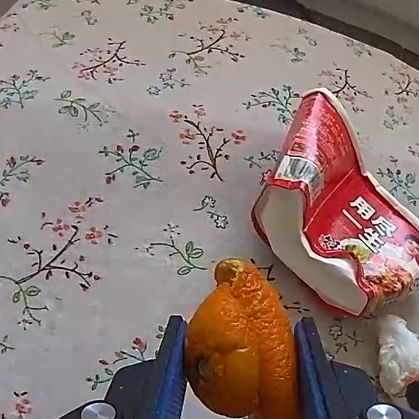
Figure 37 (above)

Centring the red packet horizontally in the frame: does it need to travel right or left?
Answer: left
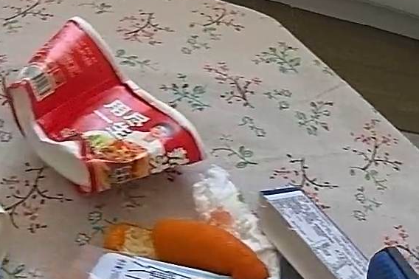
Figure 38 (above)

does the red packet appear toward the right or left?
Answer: left
